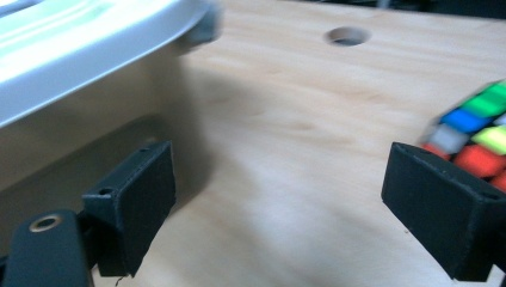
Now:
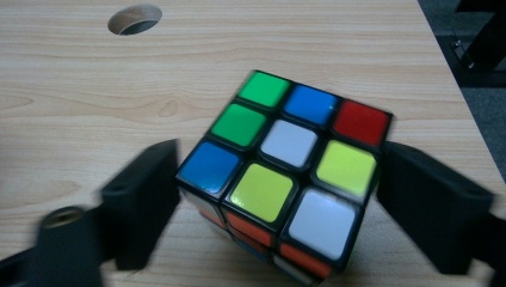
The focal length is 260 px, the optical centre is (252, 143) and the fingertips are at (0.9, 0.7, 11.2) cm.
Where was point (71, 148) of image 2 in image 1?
[306, 105]
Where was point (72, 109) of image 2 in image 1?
[305, 83]
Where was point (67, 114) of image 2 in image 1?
[301, 85]
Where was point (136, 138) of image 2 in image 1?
[351, 110]
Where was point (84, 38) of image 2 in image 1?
[310, 41]
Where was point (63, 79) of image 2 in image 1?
[298, 64]
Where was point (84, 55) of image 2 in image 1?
[310, 52]
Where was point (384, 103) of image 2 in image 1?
out of view
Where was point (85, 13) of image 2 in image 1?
[310, 25]
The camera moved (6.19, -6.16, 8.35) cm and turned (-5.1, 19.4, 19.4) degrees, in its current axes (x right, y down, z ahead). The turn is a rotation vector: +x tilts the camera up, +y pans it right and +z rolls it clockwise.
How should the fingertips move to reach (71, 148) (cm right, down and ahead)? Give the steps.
Same point in image 1: (306, 105)
Lens distortion: small
Without the rotation = (306, 105) rotated by (5.1, -19.4, -19.4) degrees = (199, 80)
Parallax in x = 199 - 71 = 128 px
Pixels from centre = 199 - 252 = -53 px
Depth = (focal length * move right - pixels from centre * move ahead) / parallax = (260 * 6.19 - (-53) * 8.35) / 128 = (1609.4 - (-442.55)) / 128 = 2051.95 / 128 = 16.0 cm
Right of the camera: about -11.3 cm
Down from the camera: about 0.4 cm
From the fingertips = (right, down, depth) - fingertips = (-11.3, 0.4, 16.0) - (0.9, 0.7, 11.2) = (-12.2, -0.3, 4.8) cm
Between the fingers? no
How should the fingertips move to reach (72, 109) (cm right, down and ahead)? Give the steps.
Same point in image 1: (305, 83)
Lens distortion: small
Without the rotation = (305, 83) rotated by (5.1, -19.4, -19.4) degrees = (190, 58)
Parallax in x = 190 - 72 = 118 px
Pixels from centre = 190 - 252 = -62 px
Depth = (focal length * move right - pixels from centre * move ahead) / parallax = (260 * 6.19 - (-62) * 8.35) / 118 = (1609.4 - (-517.7)) / 118 = 2127.1 / 118 = 18.0 cm
Right of the camera: about -12.6 cm
Down from the camera: about -2.4 cm
From the fingertips = (right, down, depth) - fingertips = (-12.6, -2.4, 18.0) - (0.9, 0.7, 11.2) = (-13.5, -3.1, 6.8) cm
Between the fingers? no
